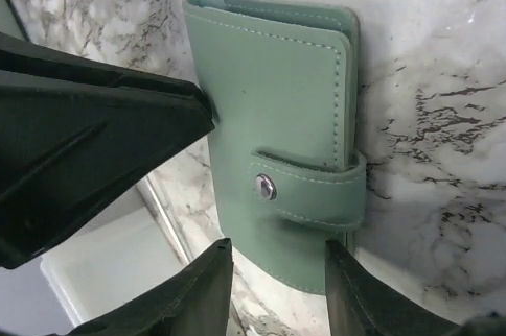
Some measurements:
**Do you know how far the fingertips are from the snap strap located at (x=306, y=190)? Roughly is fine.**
About 0.03 m.

